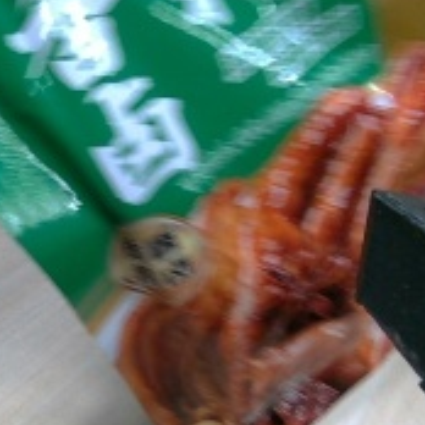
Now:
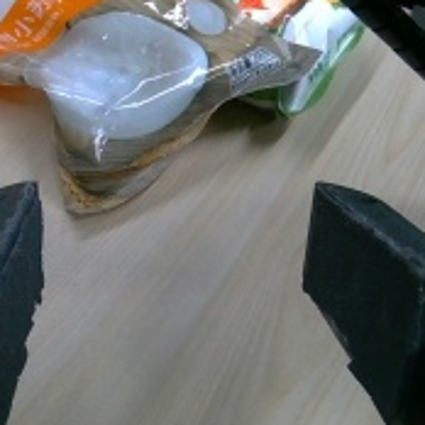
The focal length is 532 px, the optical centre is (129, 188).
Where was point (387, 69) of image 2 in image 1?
out of view
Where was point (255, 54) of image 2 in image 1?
hidden
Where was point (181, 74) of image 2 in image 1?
hidden
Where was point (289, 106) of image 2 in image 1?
out of view
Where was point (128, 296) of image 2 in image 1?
out of view
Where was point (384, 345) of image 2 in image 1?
on the gripper
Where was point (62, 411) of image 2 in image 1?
out of view
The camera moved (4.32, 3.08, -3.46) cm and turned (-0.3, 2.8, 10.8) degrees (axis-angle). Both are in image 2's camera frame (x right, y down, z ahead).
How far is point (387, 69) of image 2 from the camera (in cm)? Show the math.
Same point in image 1: out of view, so can't triangulate
Depth ~ 34.8 cm
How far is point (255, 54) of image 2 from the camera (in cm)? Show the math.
Same point in image 1: hidden, so can't triangulate
Depth ~ 27.0 cm
